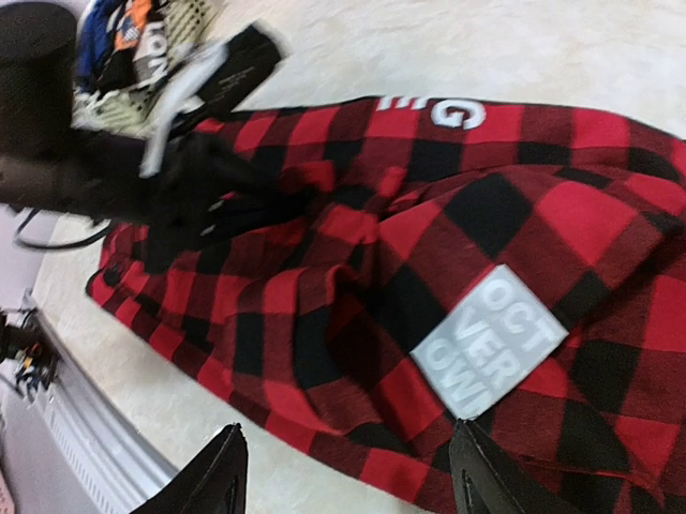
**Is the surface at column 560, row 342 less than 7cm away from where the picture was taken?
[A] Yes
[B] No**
B

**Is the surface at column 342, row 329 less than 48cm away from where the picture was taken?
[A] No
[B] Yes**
B

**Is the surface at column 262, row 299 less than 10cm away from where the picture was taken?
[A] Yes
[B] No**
B

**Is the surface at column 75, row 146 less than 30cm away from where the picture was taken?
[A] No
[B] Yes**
B

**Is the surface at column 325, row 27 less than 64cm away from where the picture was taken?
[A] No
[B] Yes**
B

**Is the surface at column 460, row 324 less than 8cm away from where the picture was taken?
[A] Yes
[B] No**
B

